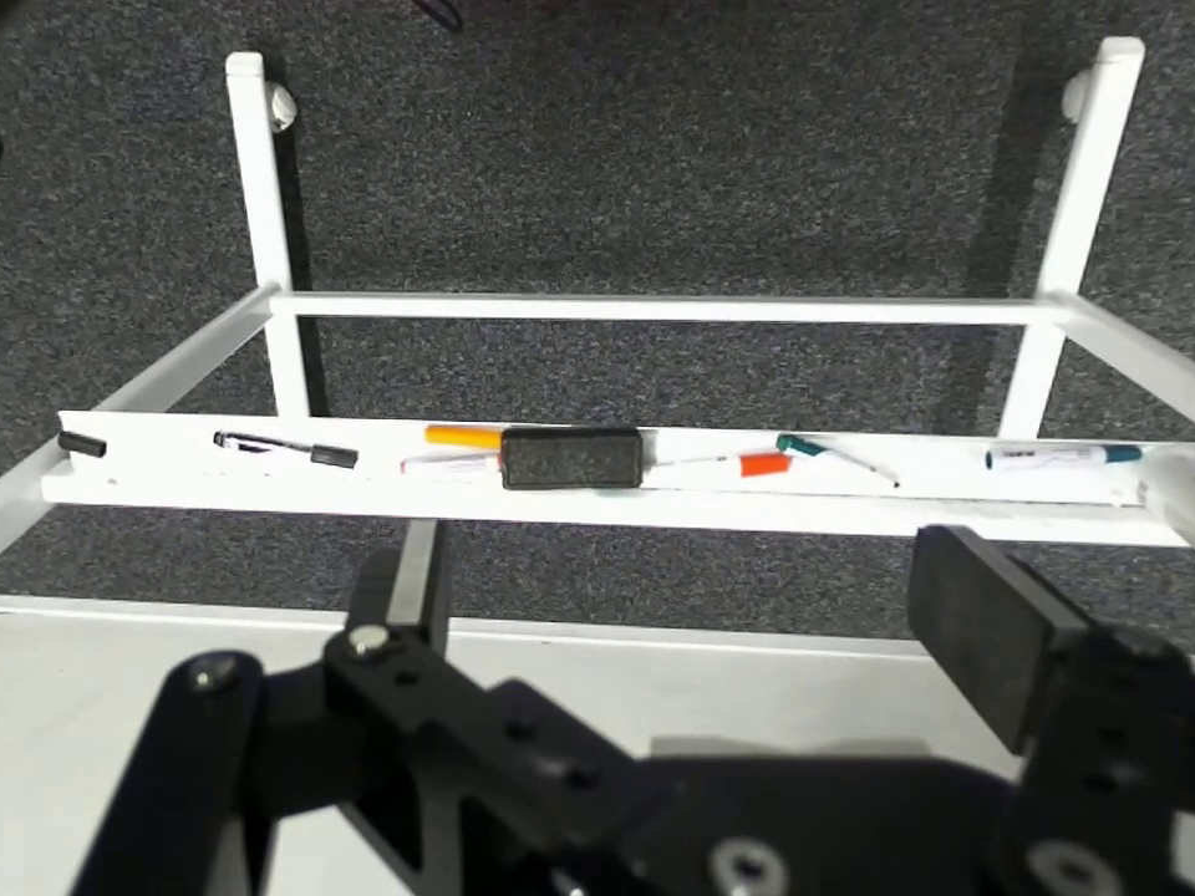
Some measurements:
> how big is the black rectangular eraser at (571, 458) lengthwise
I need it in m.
Maybe 0.132 metres.
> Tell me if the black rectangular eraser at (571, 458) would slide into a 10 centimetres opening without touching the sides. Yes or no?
Yes
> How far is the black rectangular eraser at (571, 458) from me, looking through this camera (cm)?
Roughly 76.6 centimetres from the viewpoint.
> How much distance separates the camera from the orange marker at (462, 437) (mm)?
Roughly 787 millimetres from the viewpoint.
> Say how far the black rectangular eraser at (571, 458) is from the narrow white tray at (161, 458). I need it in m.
approx 0.402 metres
